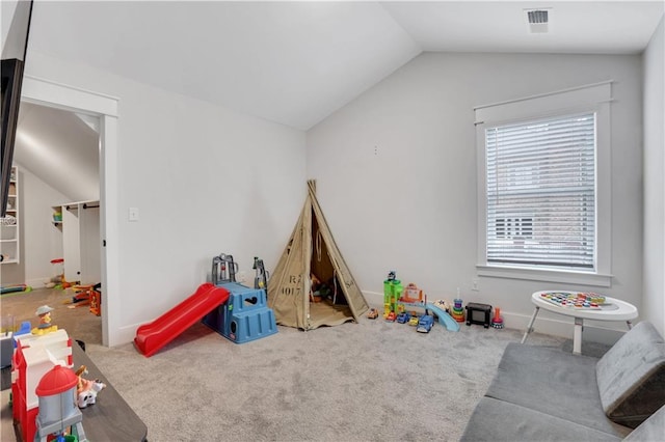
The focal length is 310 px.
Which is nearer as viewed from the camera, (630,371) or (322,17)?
(630,371)

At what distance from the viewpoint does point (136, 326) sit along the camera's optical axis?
2.82 metres

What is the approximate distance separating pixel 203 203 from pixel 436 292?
271 centimetres

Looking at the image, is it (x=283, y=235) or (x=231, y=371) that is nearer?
(x=231, y=371)

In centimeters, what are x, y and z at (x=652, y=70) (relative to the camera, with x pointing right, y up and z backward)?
(223, 106, -220)

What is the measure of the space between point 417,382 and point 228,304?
176 cm

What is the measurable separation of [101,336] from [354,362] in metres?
2.32

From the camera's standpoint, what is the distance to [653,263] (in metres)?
2.22

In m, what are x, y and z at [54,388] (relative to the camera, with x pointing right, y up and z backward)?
(-0.66, -0.40, -0.74)

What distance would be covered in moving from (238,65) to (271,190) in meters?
1.49

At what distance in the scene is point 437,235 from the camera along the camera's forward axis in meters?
3.47

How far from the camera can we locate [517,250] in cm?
307

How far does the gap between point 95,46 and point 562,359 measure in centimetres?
384

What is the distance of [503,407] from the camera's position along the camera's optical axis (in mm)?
1318

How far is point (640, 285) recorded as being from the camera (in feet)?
8.29

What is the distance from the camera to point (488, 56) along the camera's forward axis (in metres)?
3.15

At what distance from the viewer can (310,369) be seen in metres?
2.26

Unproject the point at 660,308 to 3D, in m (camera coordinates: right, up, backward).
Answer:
(2.10, -0.56, -2.01)

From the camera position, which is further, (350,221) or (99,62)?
(350,221)

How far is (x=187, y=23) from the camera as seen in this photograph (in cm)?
245

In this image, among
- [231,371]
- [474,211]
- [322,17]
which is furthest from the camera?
[474,211]

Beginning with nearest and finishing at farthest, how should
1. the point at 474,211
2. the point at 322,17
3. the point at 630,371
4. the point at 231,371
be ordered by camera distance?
the point at 630,371
the point at 231,371
the point at 322,17
the point at 474,211

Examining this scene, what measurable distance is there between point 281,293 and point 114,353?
1543 millimetres
